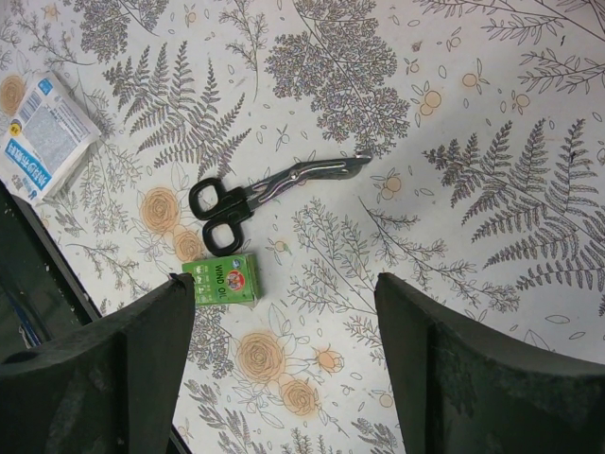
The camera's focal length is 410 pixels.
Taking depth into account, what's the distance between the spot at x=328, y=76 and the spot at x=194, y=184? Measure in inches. 5.3 in
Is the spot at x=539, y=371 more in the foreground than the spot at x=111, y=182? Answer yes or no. yes
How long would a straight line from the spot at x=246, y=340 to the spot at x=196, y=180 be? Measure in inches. 5.3 in
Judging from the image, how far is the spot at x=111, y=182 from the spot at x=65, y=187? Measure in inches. 2.2 in
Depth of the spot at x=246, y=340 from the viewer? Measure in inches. 12.6 in
